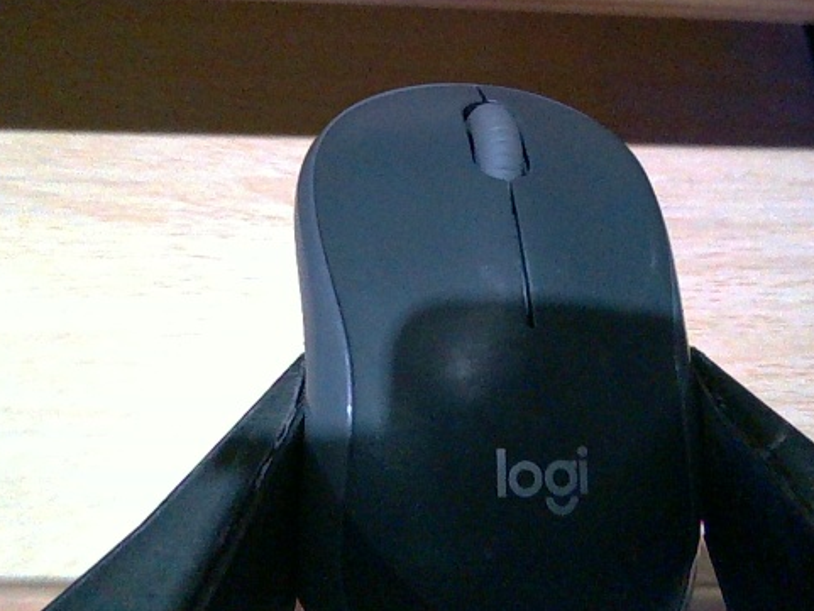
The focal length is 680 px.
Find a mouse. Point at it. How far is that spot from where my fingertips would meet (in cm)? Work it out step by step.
Where the fingertips would meet: at (491, 381), depth ≈ 10.0 cm
Mouse: at (500, 459), depth ≈ 7.7 cm
Forward = object depth − fingertip depth = 7.7 − 10.0 = -2.3 cm
Right of the fingertips ≈ -0.1 cm
Down from the fingertips ≈ 0.4 cm
Total distance = √(forward² + right² + down²) = √((-2.3)² + (-0.1)² + 0.4²) = 2.3 cm
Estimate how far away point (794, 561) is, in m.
0.072
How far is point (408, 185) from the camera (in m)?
0.094
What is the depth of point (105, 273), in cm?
17.6
